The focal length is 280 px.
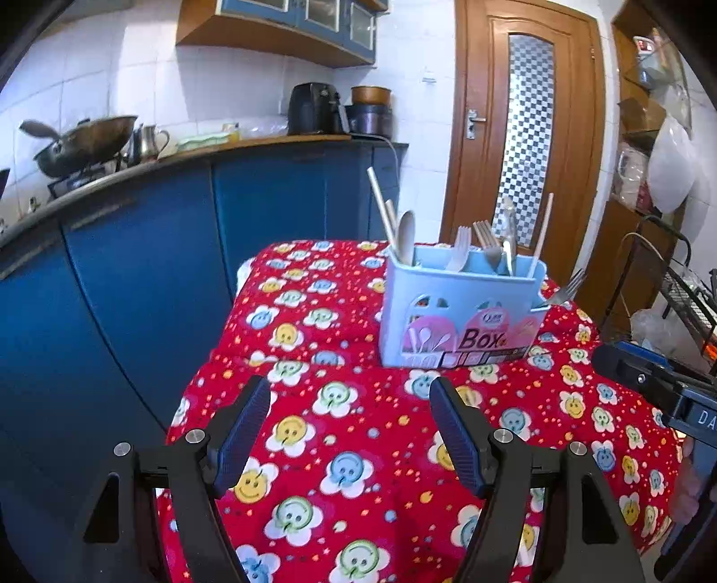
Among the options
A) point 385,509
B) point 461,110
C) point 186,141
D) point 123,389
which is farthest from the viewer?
point 461,110

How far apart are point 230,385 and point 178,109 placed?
1.13m

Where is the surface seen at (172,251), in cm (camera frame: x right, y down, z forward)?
(-41.6, -12.9, 53.5)

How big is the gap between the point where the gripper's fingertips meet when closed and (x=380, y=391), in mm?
131

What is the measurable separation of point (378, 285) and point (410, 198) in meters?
1.37

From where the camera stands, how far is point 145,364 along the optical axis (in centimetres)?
53.5

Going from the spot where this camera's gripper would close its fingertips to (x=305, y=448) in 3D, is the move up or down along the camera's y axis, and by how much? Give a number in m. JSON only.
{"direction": "down", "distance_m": 0.079}

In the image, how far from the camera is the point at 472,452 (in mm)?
69

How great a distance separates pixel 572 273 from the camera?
1.24 meters

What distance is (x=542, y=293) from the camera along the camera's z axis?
1.360 ft

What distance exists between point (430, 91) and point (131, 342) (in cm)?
174.6

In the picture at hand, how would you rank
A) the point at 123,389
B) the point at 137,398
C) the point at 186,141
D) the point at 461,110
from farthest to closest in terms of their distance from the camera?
the point at 461,110, the point at 186,141, the point at 137,398, the point at 123,389

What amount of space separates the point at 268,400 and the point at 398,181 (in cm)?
163.7

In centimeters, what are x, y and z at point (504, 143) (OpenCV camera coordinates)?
(82.0, -88.2, 113.4)

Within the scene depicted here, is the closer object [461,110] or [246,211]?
[246,211]

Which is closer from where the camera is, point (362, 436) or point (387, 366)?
point (362, 436)

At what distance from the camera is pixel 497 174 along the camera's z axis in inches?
49.08

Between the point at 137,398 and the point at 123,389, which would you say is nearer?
the point at 123,389

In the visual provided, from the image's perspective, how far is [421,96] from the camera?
121.0cm

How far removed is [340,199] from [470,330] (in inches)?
37.95

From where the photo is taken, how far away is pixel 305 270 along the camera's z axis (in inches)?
17.45

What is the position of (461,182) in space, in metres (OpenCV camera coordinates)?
(0.620, -0.706, 1.374)

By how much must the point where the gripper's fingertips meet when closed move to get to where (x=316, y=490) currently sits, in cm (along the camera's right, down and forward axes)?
(-2.6, 10.0, 4.0)

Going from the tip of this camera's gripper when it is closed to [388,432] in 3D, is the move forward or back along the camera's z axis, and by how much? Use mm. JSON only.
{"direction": "forward", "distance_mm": 84}

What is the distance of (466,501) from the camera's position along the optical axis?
0.520ft

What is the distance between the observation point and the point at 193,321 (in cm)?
65.1

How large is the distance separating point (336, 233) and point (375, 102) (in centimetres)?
81.4
